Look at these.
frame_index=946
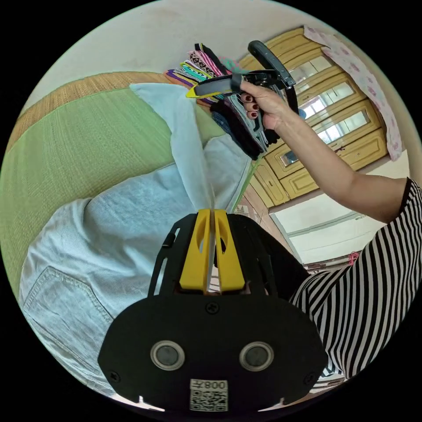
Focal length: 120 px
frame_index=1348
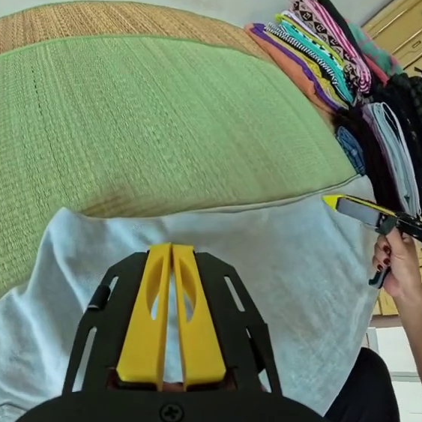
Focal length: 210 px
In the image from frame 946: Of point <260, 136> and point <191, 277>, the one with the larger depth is point <260, 136>.
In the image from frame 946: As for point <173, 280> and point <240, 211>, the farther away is point <240, 211>.
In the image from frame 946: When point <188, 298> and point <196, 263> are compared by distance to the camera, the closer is point <188, 298>.
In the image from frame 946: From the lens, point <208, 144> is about 37.1 centimeters away.
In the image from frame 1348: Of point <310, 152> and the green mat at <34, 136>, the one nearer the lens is the green mat at <34, 136>.
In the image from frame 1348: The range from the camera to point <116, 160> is 17.2 centimeters.
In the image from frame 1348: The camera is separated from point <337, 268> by 25.6 centimeters.
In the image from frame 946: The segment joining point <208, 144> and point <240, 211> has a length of 89.9 centimeters.
